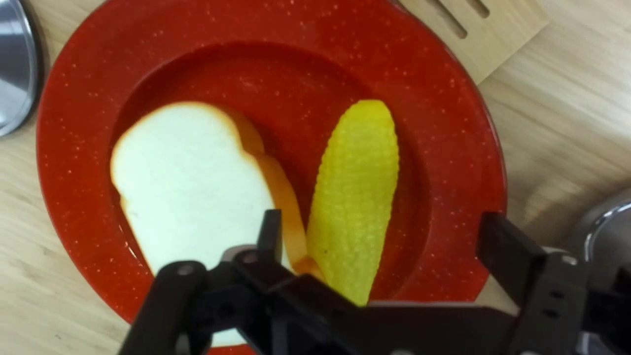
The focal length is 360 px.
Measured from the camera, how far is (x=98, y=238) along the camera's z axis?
229 millimetres

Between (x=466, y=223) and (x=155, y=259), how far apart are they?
18.0 centimetres

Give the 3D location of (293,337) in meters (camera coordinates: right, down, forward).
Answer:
(-0.006, 0.043, 0.099)

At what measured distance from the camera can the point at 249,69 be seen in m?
0.187

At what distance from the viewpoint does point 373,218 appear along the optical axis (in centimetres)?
17.9

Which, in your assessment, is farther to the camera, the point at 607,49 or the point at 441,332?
the point at 607,49

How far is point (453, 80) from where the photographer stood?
0.524 feet

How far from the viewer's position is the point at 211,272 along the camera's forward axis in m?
0.114

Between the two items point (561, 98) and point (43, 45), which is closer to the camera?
point (561, 98)

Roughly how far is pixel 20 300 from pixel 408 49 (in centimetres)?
34.9

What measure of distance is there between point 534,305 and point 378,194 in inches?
3.75

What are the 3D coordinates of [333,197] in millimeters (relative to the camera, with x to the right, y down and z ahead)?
(9, 9, 178)

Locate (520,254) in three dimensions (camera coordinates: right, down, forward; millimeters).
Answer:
(73, 27, 129)

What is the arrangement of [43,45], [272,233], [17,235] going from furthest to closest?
[17,235]
[43,45]
[272,233]

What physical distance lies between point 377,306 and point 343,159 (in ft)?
0.308

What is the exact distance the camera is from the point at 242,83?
7.54 inches

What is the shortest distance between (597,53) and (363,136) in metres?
0.114

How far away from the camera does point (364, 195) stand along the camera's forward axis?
0.575 feet

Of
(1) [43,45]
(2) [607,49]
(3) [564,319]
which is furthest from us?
(1) [43,45]

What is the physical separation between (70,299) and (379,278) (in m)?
0.244

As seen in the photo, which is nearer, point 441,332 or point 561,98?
point 441,332

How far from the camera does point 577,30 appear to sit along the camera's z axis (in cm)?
16.5

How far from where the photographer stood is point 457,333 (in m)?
0.086
